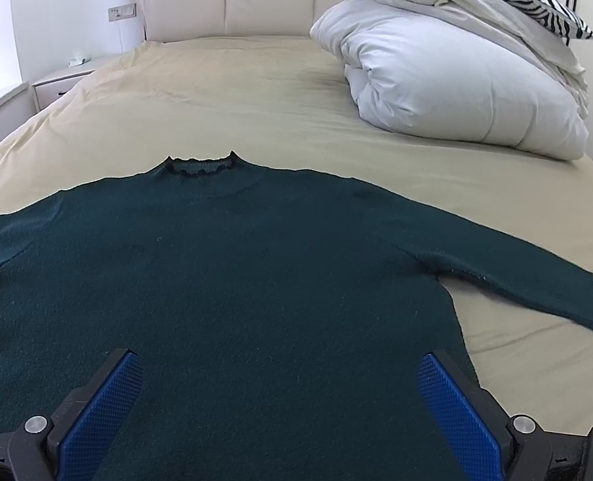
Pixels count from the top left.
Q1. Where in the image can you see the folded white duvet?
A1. (458, 83)

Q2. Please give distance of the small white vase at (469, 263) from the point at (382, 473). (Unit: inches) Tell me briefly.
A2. I don't see any small white vase in this image.

